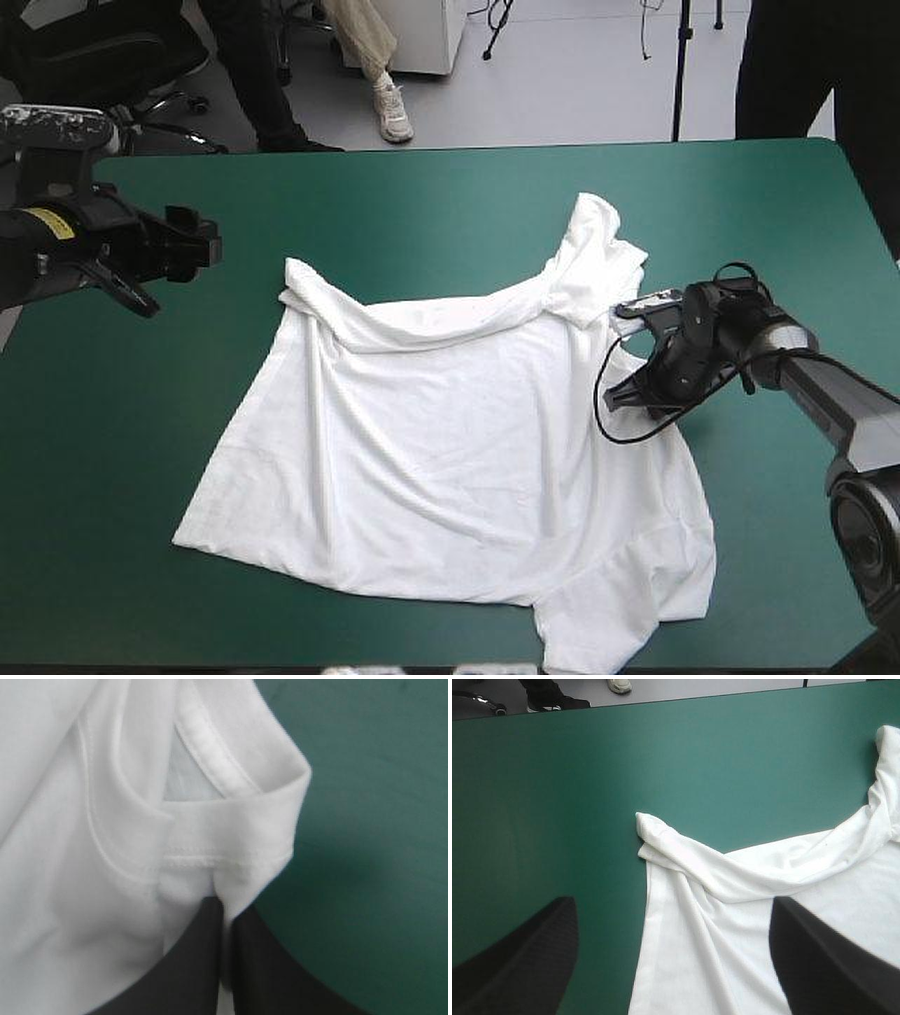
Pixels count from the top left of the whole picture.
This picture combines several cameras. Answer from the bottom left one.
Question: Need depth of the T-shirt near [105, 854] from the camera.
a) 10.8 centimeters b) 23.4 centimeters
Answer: a

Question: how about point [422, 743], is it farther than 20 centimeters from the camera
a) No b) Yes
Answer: a

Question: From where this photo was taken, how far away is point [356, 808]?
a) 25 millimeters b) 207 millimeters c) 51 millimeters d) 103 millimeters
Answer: d

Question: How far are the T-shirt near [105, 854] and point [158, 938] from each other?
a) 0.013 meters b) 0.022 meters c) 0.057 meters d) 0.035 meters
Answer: d

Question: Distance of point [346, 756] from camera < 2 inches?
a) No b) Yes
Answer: a

